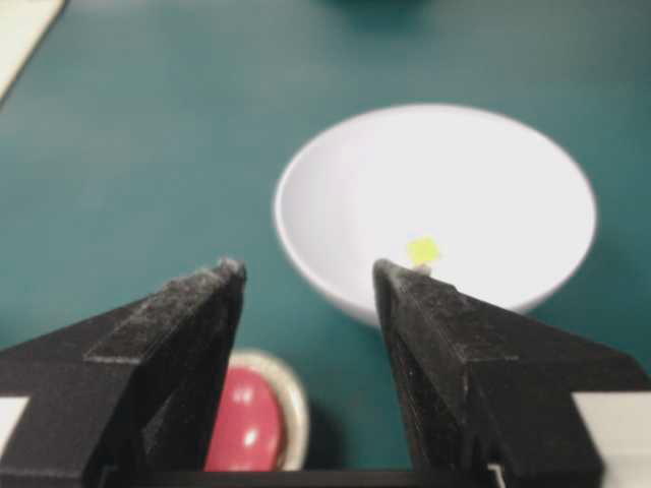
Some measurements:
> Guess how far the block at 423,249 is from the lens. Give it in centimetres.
36.3
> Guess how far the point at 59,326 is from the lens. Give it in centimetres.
37.1
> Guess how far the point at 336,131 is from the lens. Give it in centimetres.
36.9
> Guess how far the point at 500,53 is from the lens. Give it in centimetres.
53.6
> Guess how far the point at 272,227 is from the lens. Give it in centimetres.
41.5
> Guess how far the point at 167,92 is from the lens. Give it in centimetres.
52.8
